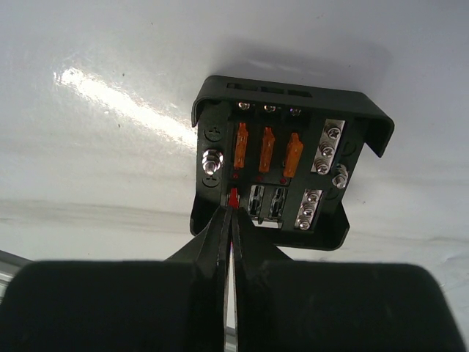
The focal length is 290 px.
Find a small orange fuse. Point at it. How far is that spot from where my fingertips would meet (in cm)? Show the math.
Where the fingertips would meet: pixel (225, 212), depth ≈ 14.9 cm
Small orange fuse: pixel (295, 146), depth ≈ 13.7 cm
Ahead = object depth - fingertip depth = 13.7 - 14.9 = -1.2 cm
Right of the fingertips ≈ 3.4 cm
Down from the fingertips ≈ -3.3 cm
Total distance = sqrt(ahead^2 + right^2 + down^2) = sqrt((-1.2)^2 + 3.4^2 + (-3.3)^2) = 4.9 cm
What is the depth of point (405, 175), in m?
0.173
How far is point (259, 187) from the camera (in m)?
0.164
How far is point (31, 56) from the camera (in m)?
0.143
